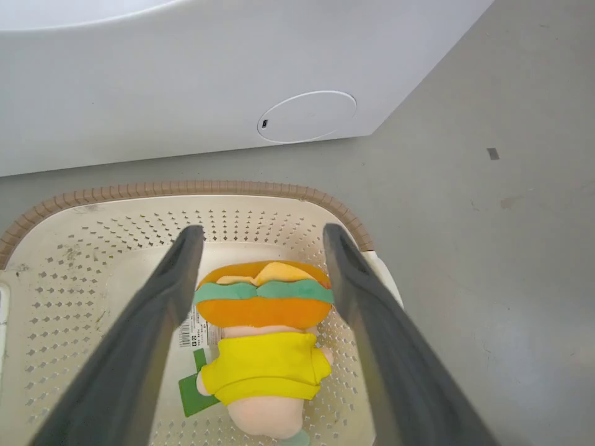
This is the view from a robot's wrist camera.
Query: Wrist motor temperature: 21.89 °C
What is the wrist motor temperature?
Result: The wrist motor temperature is 21.89 °C.
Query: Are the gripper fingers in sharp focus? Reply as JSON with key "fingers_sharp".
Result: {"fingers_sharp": false}
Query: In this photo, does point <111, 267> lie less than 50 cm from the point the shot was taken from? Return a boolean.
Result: True
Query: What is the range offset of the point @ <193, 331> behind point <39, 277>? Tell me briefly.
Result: 10.4 cm.
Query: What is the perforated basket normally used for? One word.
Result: Storage
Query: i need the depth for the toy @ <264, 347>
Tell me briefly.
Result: About 27.7 cm.
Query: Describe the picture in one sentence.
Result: Two blurry dark gripper fingers reach over a cream perforated basket holding a soft toy with a burger-shaped top and a yellow shirt, next to a white appliance on a grey floor.
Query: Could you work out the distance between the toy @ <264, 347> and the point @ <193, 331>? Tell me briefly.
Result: Estimated: 11.6 cm.
